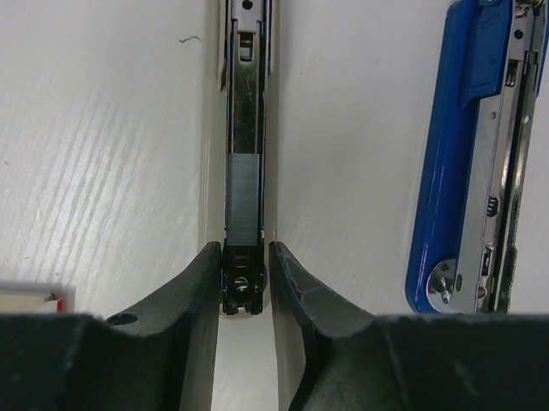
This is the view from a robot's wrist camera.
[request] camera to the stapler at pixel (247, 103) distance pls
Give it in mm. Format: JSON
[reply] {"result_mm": 139}
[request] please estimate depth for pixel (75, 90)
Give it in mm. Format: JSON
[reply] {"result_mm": 155}
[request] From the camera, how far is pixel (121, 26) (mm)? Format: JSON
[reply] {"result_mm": 156}
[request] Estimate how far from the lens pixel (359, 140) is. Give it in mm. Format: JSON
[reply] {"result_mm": 178}
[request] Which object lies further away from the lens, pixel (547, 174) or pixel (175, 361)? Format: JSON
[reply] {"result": "pixel (547, 174)"}
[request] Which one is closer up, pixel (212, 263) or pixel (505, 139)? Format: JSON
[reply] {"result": "pixel (212, 263)"}
